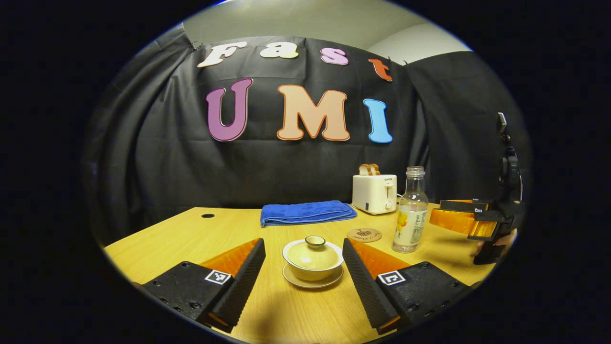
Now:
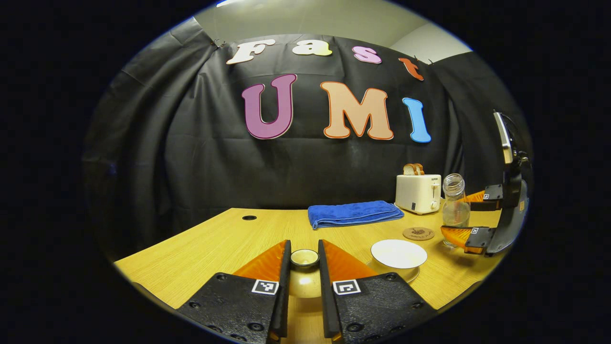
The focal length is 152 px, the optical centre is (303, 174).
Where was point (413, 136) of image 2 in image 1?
[371, 137]
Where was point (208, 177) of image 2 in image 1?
[174, 178]
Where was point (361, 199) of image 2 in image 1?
[315, 199]
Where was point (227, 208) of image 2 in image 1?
[191, 207]
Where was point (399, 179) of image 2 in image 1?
[354, 180]
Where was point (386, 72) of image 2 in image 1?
[350, 74]
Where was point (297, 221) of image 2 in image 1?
[249, 220]
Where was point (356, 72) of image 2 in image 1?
[318, 74]
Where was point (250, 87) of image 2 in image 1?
[213, 91]
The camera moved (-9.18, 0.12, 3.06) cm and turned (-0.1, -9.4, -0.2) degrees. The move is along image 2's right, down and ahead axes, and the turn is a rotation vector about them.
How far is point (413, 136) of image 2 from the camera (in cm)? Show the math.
In image 1: (371, 137)
Lens distortion: too large to triangulate
Depth ≈ 60.6 cm
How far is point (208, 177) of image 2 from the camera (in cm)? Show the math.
In image 1: (174, 178)
Lens distortion: too large to triangulate
Depth ≈ 60.5 cm
